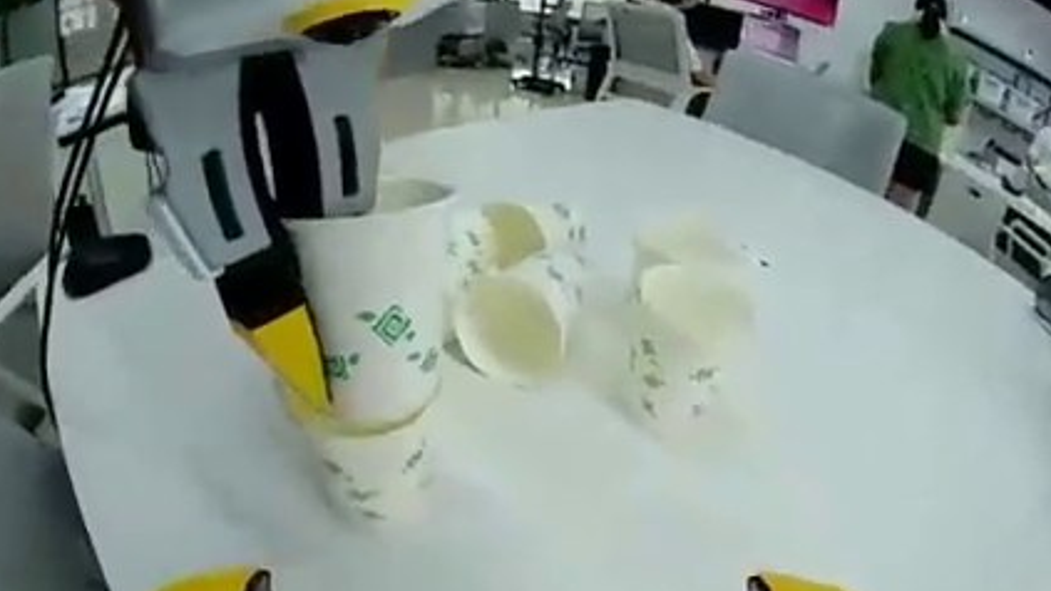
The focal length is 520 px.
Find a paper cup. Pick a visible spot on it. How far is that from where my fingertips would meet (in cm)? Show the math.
Where the fingertips would meet: at (547, 541), depth ≈ 12.8 cm
Paper cup: at (371, 266), depth ≈ 16.1 cm
Forward = object depth - fingertip depth = 16.1 - 12.8 = 3.3 cm
Right of the fingertips ≈ -5.3 cm
Down from the fingertips ≈ -7.5 cm
Total distance = √(forward² + right² + down²) = √(3.3² + (-5.3)² + (-7.5)²) = 9.8 cm
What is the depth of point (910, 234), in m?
0.67
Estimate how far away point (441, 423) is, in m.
0.30
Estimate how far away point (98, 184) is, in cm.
139.0
